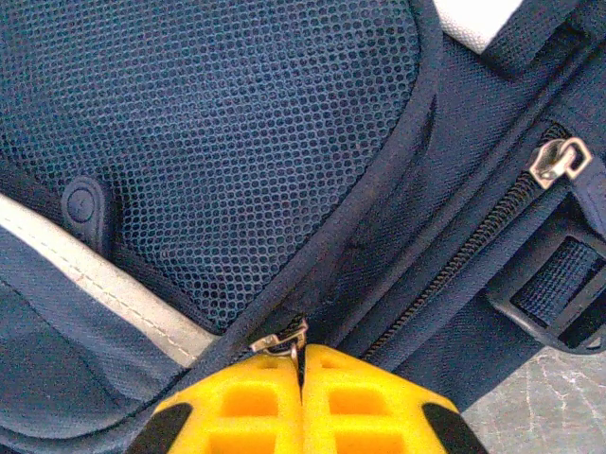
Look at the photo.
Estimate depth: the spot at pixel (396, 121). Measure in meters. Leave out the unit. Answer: 0.077
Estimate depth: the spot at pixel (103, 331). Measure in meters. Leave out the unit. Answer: 0.085
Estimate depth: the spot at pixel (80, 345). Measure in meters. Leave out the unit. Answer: 0.094
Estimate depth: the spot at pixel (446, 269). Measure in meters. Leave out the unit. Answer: 0.104
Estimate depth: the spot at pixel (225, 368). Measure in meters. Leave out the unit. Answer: 0.080
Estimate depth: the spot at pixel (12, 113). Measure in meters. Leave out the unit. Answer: 0.090
